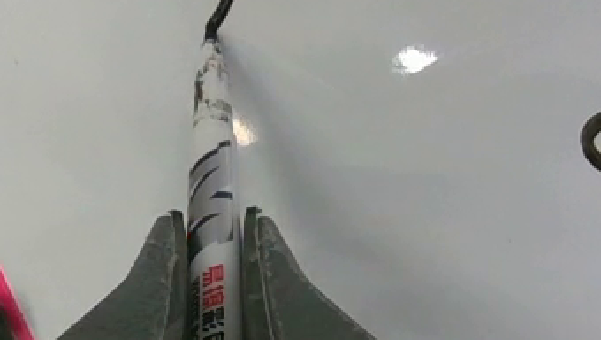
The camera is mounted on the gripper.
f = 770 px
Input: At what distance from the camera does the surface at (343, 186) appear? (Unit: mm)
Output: 180
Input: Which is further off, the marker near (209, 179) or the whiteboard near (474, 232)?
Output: whiteboard
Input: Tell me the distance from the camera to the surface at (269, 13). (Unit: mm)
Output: 174
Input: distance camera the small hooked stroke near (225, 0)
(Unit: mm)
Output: 177
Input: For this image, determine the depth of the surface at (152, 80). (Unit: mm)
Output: 192
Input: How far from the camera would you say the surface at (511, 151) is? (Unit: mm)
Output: 163
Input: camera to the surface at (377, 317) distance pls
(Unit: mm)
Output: 187
